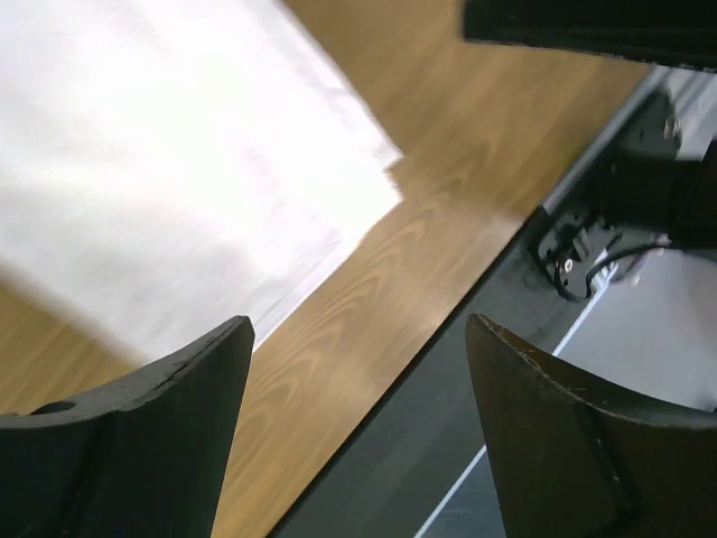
Comparing the spot at <248, 275> and the spot at <524, 500>, the more distant object is the spot at <248, 275>.
Comparing the spot at <115, 481> and the spot at <273, 197>, the more distant object is the spot at <273, 197>.
The camera's distance to the spot at <429, 196> comes out to 297 millimeters.
The z-distance from the camera to the spot at <305, 232> is 258 millimeters.
In this image, the depth of the spot at <368, 241> is roughly 281 millimeters.
A string stretched from the spot at <368, 241> to the spot at <429, 196> would measure 55 millimeters.
